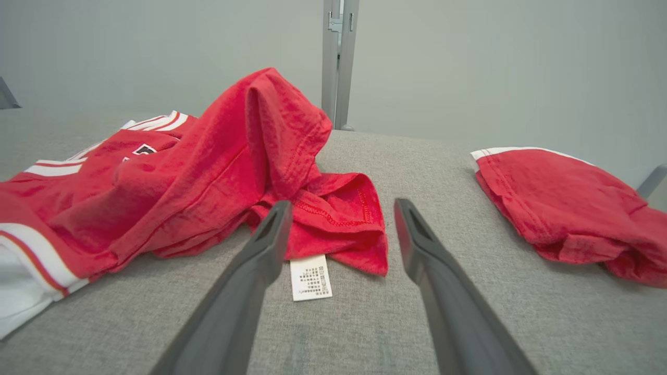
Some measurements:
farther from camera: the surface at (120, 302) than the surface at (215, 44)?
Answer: No.
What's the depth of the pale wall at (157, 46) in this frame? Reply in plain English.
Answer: The pale wall at (157, 46) lies at roughly 627 mm from the camera.
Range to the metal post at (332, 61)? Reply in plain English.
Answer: Relative to the camera, the metal post at (332, 61) sits at a depth of 622 mm.
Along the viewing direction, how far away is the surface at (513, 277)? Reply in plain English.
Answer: The depth at the surface at (513, 277) is 192 mm.
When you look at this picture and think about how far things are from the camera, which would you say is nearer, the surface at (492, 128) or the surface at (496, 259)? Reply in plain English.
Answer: When the surface at (492, 128) and the surface at (496, 259) are compared by distance to the camera, the closer is the surface at (496, 259).
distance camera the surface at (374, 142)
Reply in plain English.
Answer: The z-distance from the camera to the surface at (374, 142) is 371 mm.
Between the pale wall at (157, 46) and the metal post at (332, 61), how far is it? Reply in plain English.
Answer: The distance of the metal post at (332, 61) from the pale wall at (157, 46) is about 439 mm.
